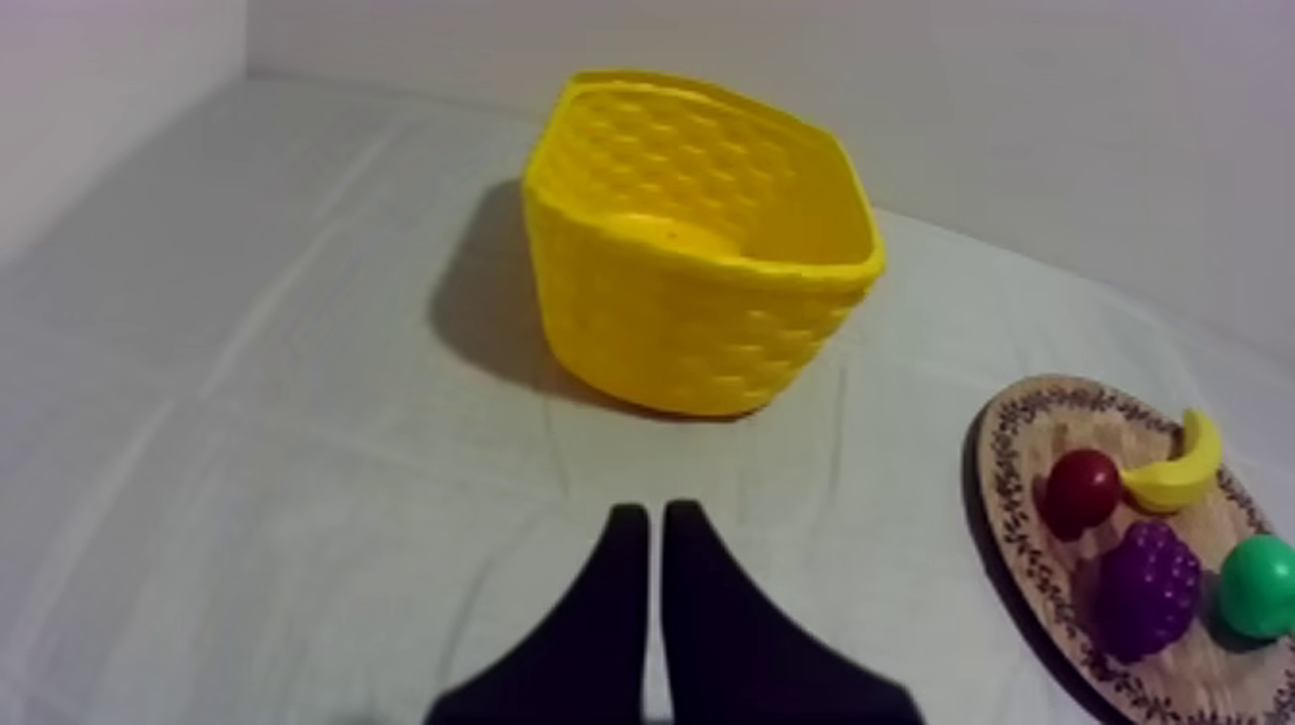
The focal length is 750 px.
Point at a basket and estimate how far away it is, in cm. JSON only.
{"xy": [704, 151], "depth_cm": 52.4}
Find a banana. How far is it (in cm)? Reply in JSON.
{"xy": [1166, 484], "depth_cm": 42.5}
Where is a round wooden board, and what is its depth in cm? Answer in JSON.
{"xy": [1216, 681], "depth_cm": 32.9}
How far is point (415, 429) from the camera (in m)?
0.365
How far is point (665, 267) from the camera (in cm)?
32.8
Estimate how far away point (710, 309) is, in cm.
34.5
